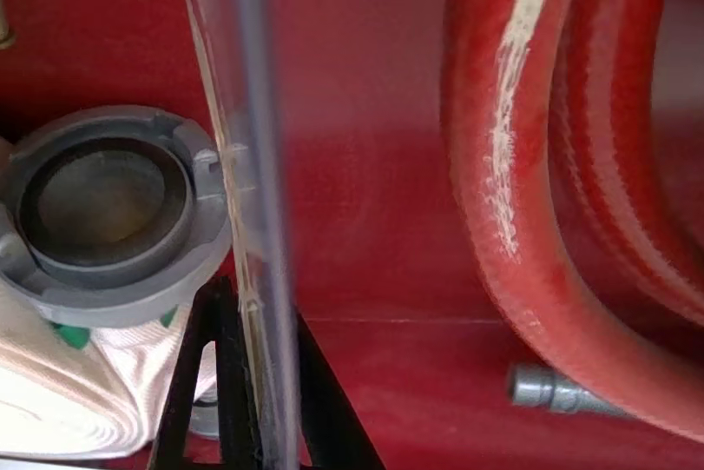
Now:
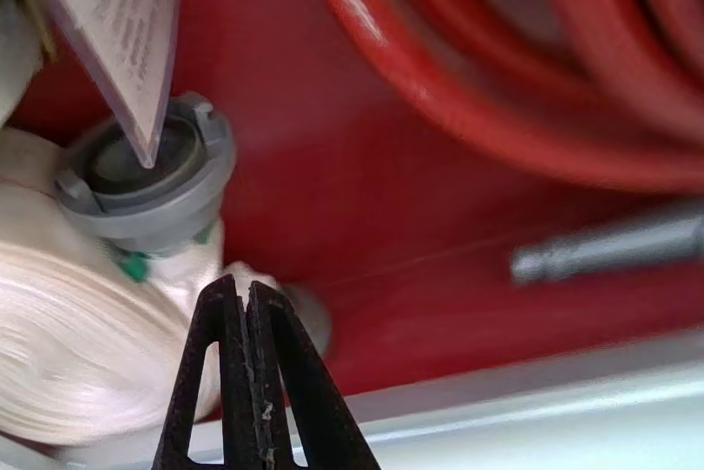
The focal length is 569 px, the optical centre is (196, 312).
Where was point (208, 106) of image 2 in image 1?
[212, 153]
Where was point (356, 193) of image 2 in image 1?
[366, 254]
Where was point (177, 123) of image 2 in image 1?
[167, 160]
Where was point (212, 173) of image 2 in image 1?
[197, 269]
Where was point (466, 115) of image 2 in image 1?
[585, 351]
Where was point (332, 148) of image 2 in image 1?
[357, 207]
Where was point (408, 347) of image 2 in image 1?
[371, 425]
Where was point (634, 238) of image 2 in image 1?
hidden
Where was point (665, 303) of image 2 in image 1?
[657, 462]
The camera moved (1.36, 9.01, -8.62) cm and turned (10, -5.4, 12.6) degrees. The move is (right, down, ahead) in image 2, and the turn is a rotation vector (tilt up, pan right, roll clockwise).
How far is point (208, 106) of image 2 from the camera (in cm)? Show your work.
Same point in image 1: (212, 153)
Lens distortion: small
Corrected for the turn = (212, 153) rotated by (-10, 5.4, -12.6) degrees = (241, 249)
Shift in y = 249 - 106 = 143 px
Pixels from centre = 249 - 312 = -63 px
Depth = (focal length * move down - pixels from centre * move ahead) / shift = (569 * 9.01 - (-63) * (-8.62)) / 143 = (5126.69 - 543.06) / 143 = 4583.63 / 143 = 32.1 cm
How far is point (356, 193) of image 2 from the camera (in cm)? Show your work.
Same point in image 1: (366, 254)
Lens distortion: small
Corrected for the turn = (366, 254) rotated by (-10, 5.4, -12.6) degrees = (418, 310)
Shift in y = 310 - 193 = 117 px
Pixels from centre = 310 - 312 = -2 px
Depth = (focal length * move down - pixels from centre * move ahead) / shift = (569 * 9.01 - (-2) * (-8.62)) / 117 = (5126.69 - 17.24) / 117 = 5109.45 / 117 = 43.7 cm
